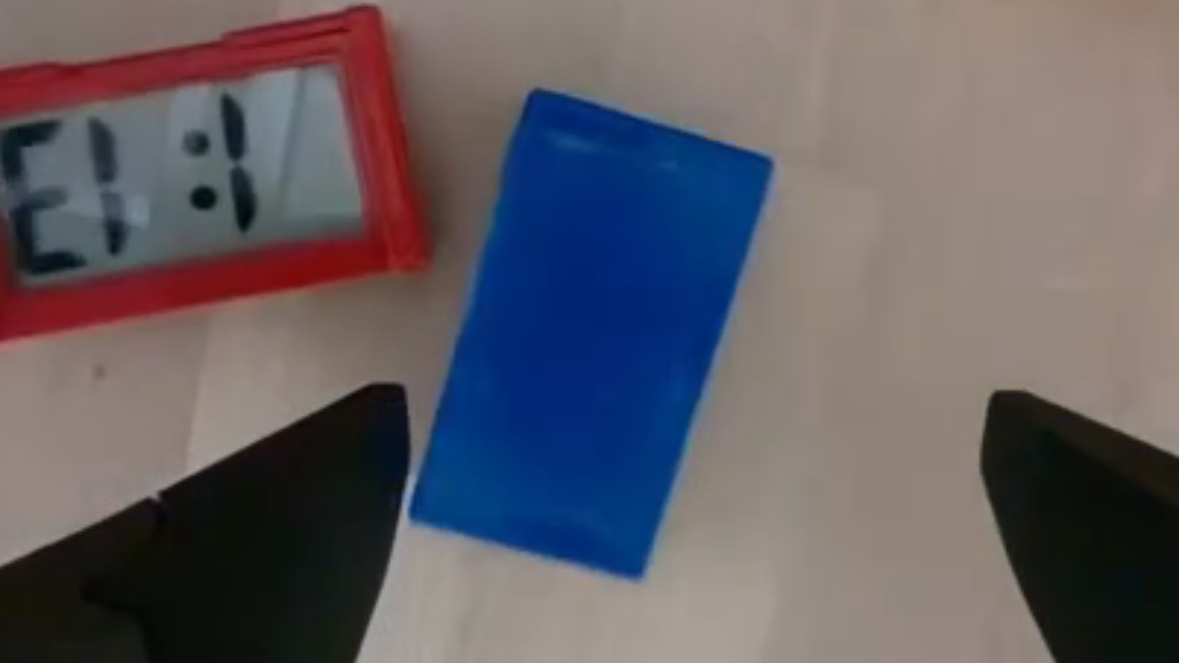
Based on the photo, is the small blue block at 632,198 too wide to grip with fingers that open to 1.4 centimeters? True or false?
true
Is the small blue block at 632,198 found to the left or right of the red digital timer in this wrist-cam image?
right
